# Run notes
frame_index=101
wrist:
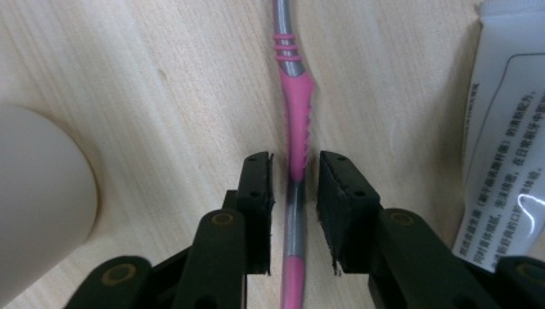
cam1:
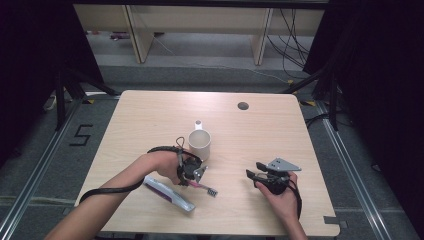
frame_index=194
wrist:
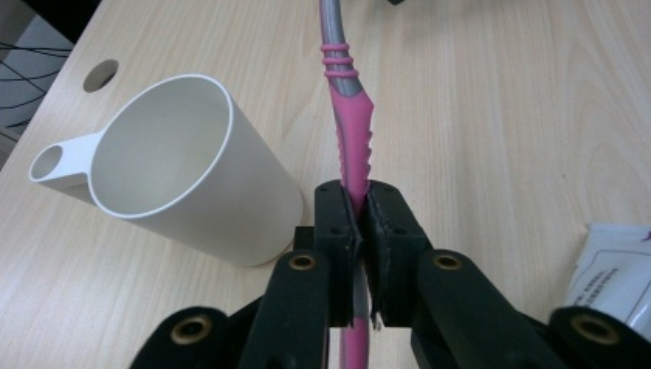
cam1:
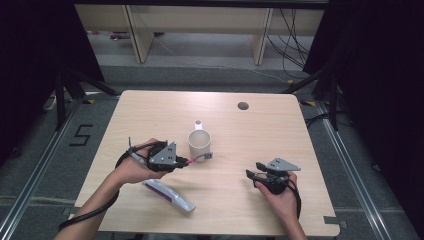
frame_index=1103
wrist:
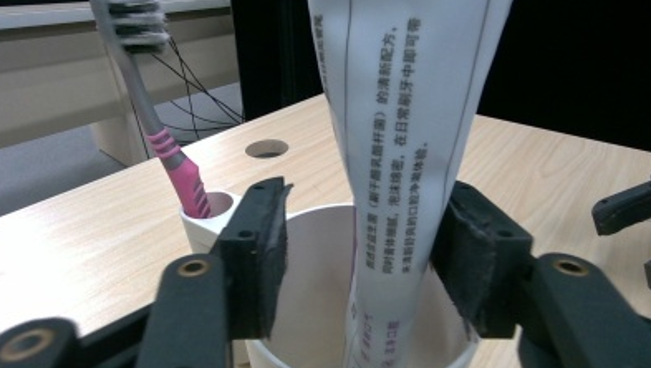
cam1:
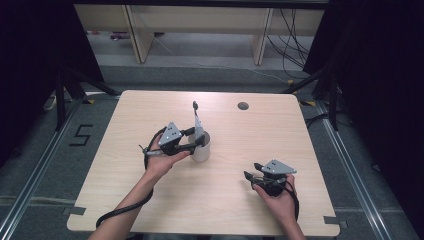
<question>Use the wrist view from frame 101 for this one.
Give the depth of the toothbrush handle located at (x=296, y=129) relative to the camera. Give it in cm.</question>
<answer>about 10.0 cm</answer>
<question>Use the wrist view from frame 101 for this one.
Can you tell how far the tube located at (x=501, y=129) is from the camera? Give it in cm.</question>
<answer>about 8.2 cm</answer>
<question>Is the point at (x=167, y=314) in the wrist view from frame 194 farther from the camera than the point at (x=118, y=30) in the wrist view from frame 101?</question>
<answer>yes</answer>
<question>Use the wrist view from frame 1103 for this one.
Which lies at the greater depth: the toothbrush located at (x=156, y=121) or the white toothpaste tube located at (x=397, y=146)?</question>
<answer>the toothbrush</answer>
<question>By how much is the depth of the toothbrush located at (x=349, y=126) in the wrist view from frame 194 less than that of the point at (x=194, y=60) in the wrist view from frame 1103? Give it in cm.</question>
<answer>141.6 cm</answer>
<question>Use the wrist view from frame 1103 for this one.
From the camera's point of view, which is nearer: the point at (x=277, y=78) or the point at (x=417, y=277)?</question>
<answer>the point at (x=417, y=277)</answer>
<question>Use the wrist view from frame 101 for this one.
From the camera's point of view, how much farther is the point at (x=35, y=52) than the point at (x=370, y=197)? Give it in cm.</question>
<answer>about 3.7 cm</answer>
